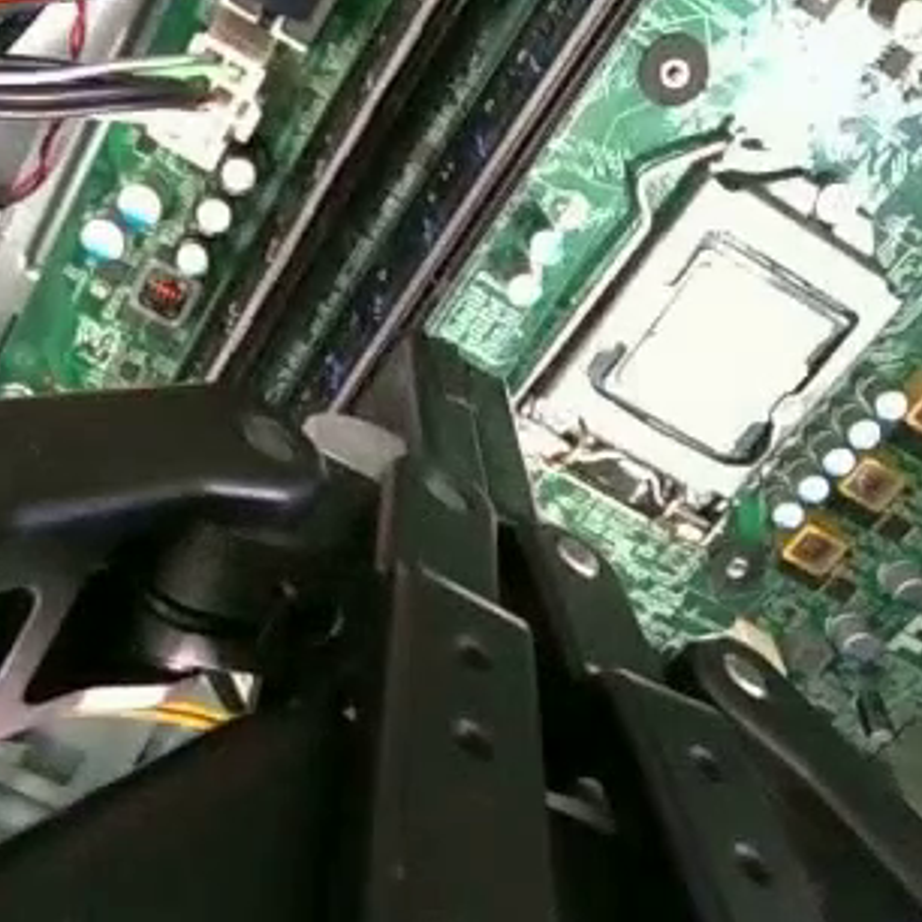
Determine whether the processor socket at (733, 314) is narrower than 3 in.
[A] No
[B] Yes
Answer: B
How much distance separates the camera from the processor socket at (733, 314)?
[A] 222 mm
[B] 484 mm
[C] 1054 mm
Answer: A
